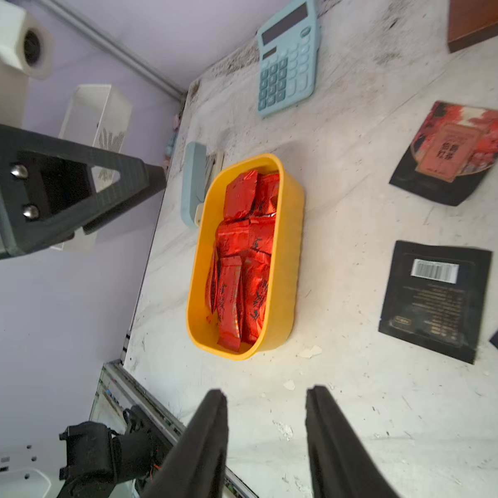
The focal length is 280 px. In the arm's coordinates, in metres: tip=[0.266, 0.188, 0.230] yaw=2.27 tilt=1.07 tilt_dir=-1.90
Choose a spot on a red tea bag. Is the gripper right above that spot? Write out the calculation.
Red tea bag: pixel (240, 194)
Where the gripper would land: (436, 382)
Error right in the image ≈ -0.175 m
Error up in the image ≈ 0.210 m
Image right, in the arm's axes = (cos(yaw), sin(yaw)) = (cos(2.27), sin(2.27)) = (-0.644, 0.765)
Image up, in the arm's axes = (-sin(yaw), cos(yaw)) = (-0.765, -0.644)
Move = error right × image right + error up × image up = -0.175 × (-0.644, 0.765) + 0.210 × (-0.765, -0.644) = (-0.048, -0.269) m
Goal = tip + move = (0.266, 0.188) + (-0.048, -0.269) = (0.218, -0.081) m
Distance to move = √((-0.048)² + (-0.269)²) = 0.273 m
Lined up (within 0.02 m)? 0.273 ≥ 0.02, so no
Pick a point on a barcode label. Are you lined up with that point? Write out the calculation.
Barcode label: pixel (433, 270)
Where the gripper would land: (436, 382)
Error right in the image ≈ 0.017 m
Error up in the image ≈ 0.088 m
Image right, in the arm's axes = (cos(yaw), sin(yaw)) = (cos(2.27), sin(2.27)) = (-0.644, 0.765)
Image up, in the arm's axes = (-sin(yaw), cos(yaw)) = (-0.765, -0.644)
Move = error right × image right + error up × image up = 0.017 × (-0.644, 0.765) + 0.088 × (-0.765, -0.644) = (-0.078, -0.044) m
Goal = tip + move = (0.266, 0.188) + (-0.078, -0.044) = (0.188, 0.144) m
Distance to move = √((-0.078)² + (-0.044)²) = 0.090 m
Lined up (within 0.02 m)? 0.090 ≥ 0.02, so no
